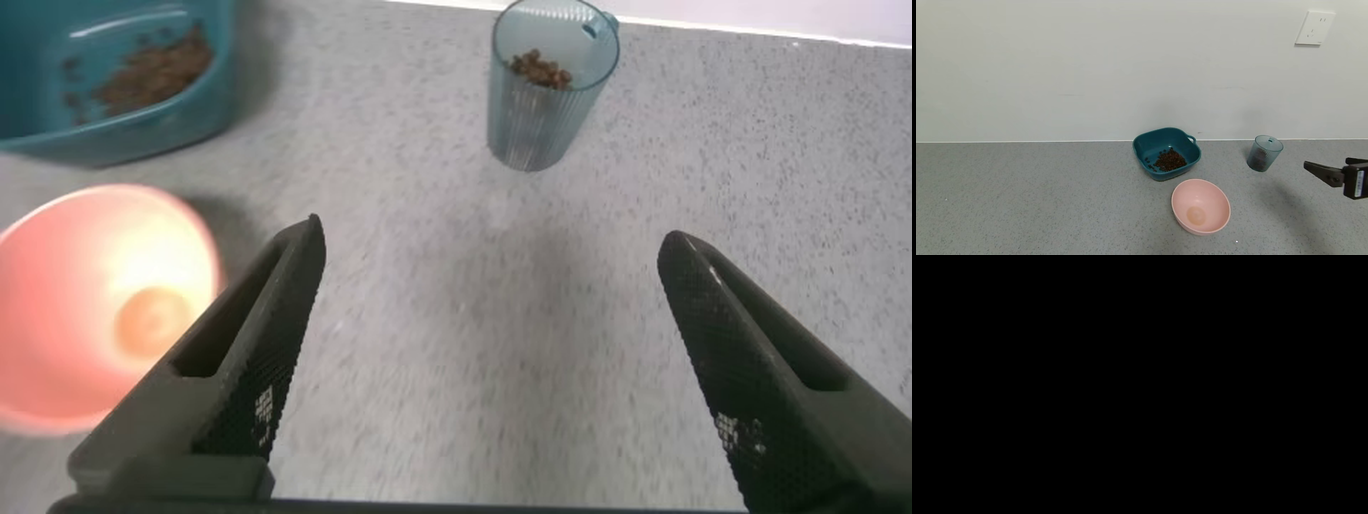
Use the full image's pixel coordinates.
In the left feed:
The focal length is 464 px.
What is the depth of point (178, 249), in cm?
32.2
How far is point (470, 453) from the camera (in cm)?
31.2
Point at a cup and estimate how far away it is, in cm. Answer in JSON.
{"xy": [548, 100], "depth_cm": 29.9}
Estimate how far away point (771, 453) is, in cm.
7.9
